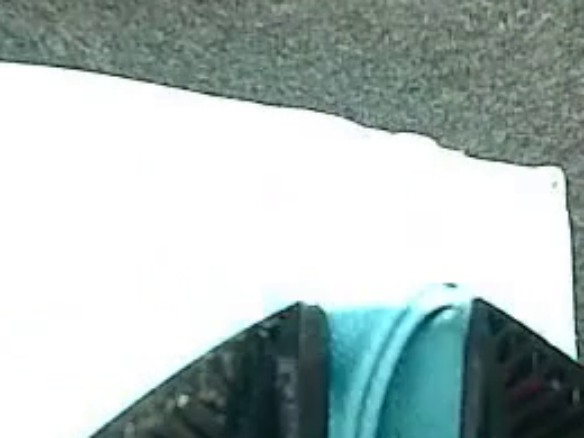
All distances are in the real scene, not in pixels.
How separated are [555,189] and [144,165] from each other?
0.07m

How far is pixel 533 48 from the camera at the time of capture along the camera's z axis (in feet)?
0.55

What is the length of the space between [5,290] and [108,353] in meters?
0.02

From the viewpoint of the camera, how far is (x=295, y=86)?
0.571 feet

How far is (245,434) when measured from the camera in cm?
11.1

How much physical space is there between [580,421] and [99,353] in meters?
0.09

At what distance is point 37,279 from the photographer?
6.73 inches

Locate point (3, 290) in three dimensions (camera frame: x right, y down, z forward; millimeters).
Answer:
(-46, 12, 171)

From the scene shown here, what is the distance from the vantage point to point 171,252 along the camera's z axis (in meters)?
0.17

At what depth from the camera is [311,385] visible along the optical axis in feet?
0.42

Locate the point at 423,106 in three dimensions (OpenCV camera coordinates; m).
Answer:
(0.022, -0.019, 0.172)

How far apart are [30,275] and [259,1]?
2.32 inches

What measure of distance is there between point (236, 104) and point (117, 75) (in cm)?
2.1

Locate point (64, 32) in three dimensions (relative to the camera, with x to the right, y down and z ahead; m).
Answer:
(-0.039, -0.032, 0.178)

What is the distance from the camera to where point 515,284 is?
0.553 feet

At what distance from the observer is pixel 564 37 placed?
0.546 ft

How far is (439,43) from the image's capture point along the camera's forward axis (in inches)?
6.67
